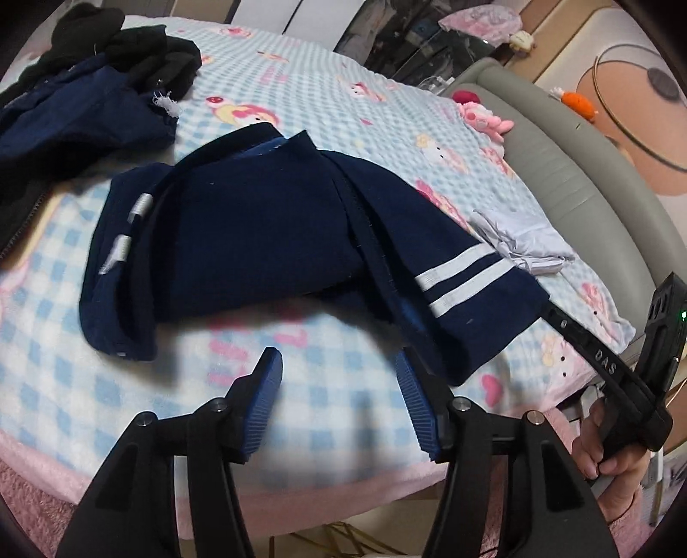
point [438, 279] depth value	16.8 centimeters
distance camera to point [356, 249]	16.7 centimeters
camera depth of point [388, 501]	13.7 centimeters
